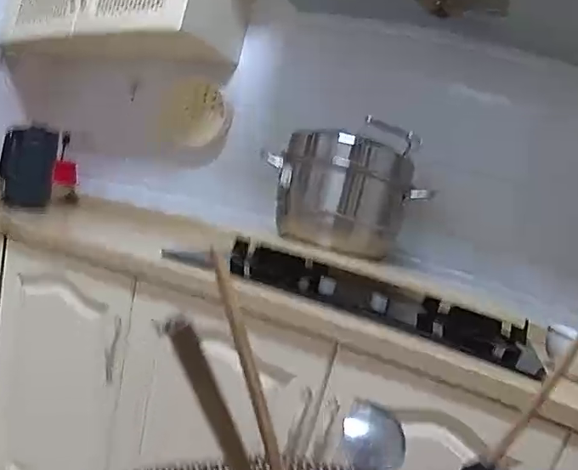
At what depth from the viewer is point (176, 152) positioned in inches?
63.48

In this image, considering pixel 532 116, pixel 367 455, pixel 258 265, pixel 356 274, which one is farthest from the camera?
pixel 532 116

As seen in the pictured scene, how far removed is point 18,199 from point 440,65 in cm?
119.3

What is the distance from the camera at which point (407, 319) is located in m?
1.014

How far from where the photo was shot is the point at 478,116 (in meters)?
1.294

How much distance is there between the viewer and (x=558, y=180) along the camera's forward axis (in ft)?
3.981

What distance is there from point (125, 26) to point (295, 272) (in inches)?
33.04

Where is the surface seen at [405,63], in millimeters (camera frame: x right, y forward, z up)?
(322, 1366, 481)

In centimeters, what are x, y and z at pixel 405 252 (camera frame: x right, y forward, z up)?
(30.4, 135.4, -3.9)

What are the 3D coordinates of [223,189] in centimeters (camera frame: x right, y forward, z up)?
(-18.9, 154.8, 13.6)

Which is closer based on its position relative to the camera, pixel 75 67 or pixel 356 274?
pixel 356 274

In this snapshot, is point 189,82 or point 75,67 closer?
point 189,82

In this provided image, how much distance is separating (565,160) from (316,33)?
75.9cm

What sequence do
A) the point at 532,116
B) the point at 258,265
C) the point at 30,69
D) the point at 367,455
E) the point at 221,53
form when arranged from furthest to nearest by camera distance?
the point at 30,69
the point at 221,53
the point at 532,116
the point at 258,265
the point at 367,455

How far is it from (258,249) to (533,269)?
69.9cm

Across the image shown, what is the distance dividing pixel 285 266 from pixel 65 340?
495 millimetres

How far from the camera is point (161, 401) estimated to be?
94.0 centimetres

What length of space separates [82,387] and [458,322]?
2.637ft

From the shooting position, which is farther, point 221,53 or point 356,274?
point 221,53

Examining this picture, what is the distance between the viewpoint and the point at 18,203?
4.275 feet

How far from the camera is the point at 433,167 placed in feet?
4.382

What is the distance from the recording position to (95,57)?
1630 mm

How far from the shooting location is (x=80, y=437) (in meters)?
1.021
